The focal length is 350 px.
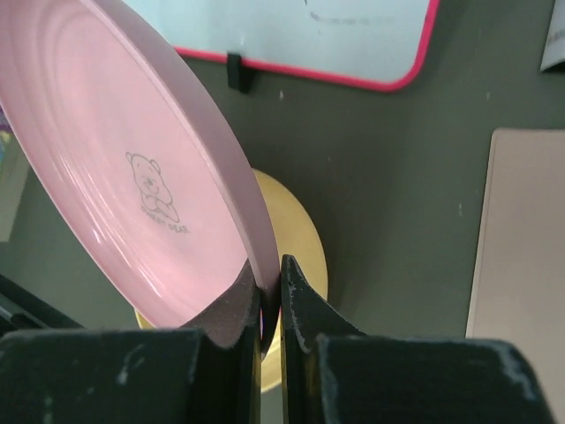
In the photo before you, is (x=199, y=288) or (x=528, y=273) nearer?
(x=199, y=288)

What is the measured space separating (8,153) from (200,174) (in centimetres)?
44.1

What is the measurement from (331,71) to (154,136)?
0.570 feet

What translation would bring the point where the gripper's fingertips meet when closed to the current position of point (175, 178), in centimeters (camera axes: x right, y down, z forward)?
(-4.4, -3.6, 0.6)

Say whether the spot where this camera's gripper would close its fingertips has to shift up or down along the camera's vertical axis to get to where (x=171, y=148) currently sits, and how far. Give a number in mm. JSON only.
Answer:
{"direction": "up", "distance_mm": 47}

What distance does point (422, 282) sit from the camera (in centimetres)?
26.1

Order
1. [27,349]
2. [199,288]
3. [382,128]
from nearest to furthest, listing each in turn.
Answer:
[27,349]
[199,288]
[382,128]

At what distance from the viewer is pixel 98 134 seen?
6.85 inches

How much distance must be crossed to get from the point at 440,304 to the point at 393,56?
0.601 feet

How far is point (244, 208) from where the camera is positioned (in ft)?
0.313

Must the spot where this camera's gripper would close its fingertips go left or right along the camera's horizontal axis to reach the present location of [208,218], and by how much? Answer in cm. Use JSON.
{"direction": "left", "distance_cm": 2.9}

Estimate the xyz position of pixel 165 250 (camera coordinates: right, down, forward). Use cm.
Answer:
(-6.8, 2.1, 20.1)

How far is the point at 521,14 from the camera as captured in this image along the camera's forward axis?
0.246m

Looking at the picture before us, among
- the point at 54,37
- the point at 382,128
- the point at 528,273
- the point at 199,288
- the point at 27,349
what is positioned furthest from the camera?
the point at 382,128

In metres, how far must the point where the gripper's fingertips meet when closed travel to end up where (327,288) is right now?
0.151

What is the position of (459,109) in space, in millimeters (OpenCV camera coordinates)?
(133, -80, 259)

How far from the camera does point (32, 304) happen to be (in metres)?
0.439

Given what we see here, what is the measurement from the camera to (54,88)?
0.550 feet

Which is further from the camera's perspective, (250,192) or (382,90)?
(382,90)

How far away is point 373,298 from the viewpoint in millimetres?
274

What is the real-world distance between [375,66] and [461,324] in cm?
19.8

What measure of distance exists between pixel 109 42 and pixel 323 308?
4.68 inches

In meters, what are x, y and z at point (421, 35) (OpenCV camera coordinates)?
(0.093, -0.120, 0.229)

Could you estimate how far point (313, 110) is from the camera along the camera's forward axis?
1.001 feet

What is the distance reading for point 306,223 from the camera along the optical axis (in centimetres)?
27.0

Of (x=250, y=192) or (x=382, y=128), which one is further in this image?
(x=382, y=128)

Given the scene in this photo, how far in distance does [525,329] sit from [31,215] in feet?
1.795
